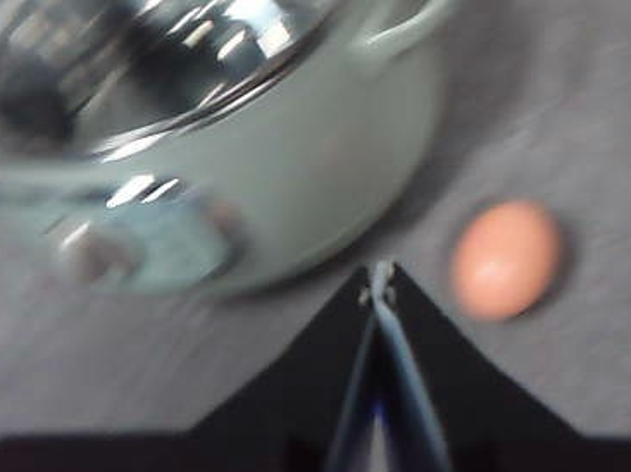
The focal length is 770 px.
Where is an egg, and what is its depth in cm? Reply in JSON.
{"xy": [507, 259], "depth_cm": 35.0}
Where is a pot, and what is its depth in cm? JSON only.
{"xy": [280, 155], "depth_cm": 33.2}
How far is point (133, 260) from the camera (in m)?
0.346
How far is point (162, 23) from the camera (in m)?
0.480
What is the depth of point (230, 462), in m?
0.055
